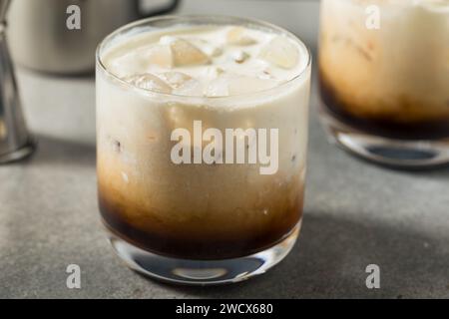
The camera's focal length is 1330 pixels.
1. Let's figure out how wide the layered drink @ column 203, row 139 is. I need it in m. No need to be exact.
0.08 metres
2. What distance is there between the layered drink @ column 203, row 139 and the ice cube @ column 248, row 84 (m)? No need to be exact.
0.03 metres
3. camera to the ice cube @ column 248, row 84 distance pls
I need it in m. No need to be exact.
0.52 metres
